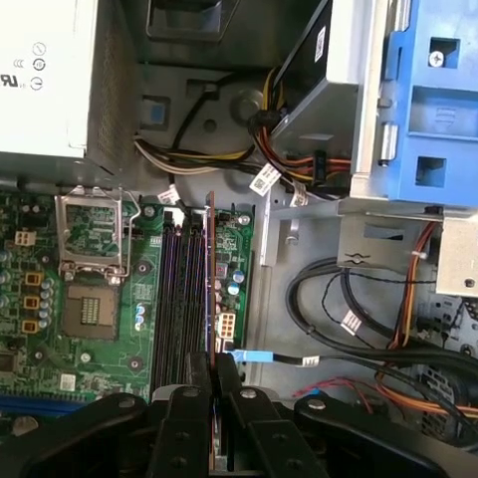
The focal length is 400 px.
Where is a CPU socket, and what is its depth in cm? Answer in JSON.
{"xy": [89, 314], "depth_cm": 30.4}
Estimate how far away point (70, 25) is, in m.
0.154
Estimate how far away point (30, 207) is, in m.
0.299
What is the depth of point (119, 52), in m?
0.205
